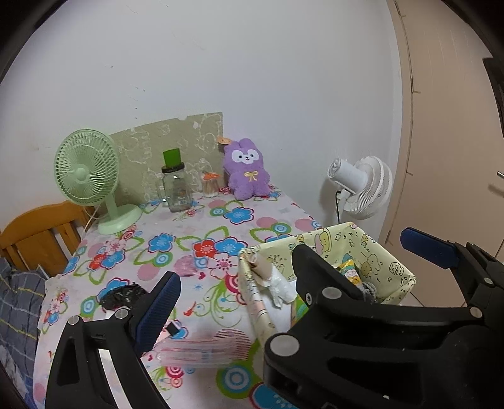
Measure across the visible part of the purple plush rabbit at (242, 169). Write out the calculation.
Actual span ≈ 11.6 cm
Endpoints: (229, 174), (263, 164)
Apparent span = √((263 − 229)² + (174 − 164)²) = 35 px
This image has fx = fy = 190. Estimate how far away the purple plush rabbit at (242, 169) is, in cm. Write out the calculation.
Depth = focal length × actual span ÷ apparent span = 190 × 11.6 ÷ 35 = 63.0 cm
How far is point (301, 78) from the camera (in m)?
0.599
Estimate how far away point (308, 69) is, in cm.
58.3
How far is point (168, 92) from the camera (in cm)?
49.4
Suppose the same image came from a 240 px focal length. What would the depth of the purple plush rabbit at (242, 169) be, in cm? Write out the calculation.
Depth = focal length × actual span ÷ apparent span = 240 × 11.6 ÷ 35 = 79.5 cm
